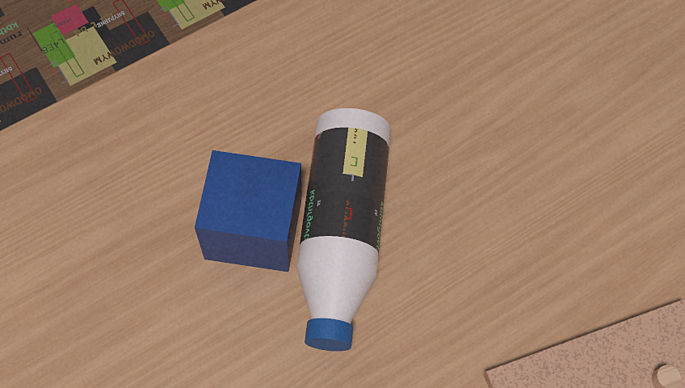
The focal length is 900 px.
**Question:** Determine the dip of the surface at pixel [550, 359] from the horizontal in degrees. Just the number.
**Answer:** 0

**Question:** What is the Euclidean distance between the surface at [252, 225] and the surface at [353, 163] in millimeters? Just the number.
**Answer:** 80

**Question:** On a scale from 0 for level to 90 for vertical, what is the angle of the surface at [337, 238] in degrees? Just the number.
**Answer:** 4

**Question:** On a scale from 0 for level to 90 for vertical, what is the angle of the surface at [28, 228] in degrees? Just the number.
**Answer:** 0

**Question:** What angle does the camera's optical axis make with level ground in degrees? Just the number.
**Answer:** 66

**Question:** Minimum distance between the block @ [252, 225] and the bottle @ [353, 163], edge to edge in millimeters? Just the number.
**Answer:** 4

